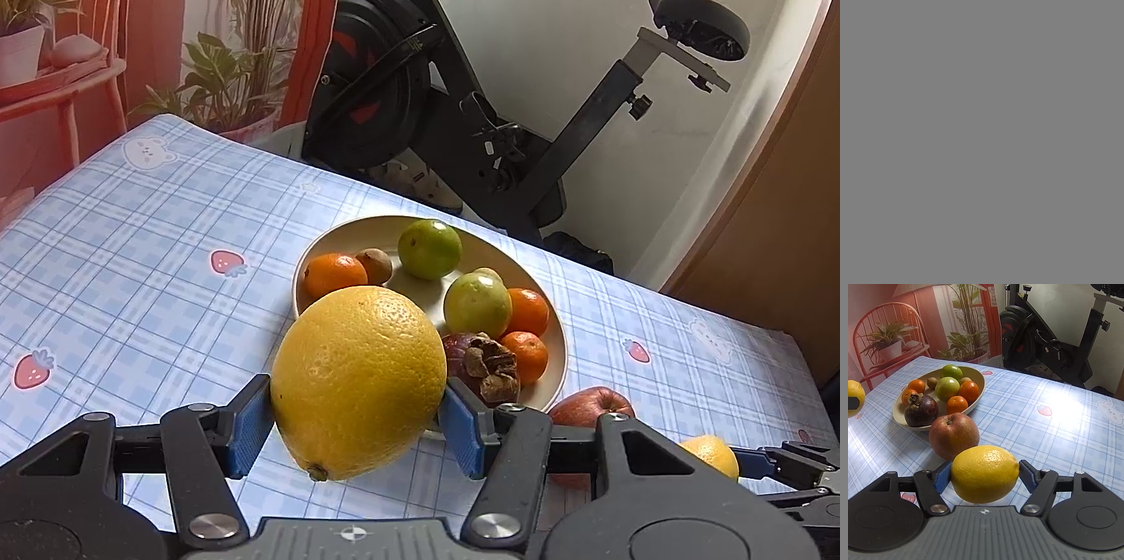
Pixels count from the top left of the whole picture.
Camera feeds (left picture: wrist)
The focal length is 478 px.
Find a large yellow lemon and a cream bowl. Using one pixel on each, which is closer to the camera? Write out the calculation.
Large yellow lemon: pixel (359, 376), depth ≈ 11.7 cm
Cream bowl: pixel (339, 235), depth ≈ 34.8 cm
Comparison: 11.7 < 34.8
Closer: large yellow lemon
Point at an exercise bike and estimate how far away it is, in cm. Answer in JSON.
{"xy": [427, 82], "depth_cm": 104.1}
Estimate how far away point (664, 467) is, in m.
0.069
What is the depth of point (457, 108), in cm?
101.5
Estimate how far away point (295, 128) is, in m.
1.162
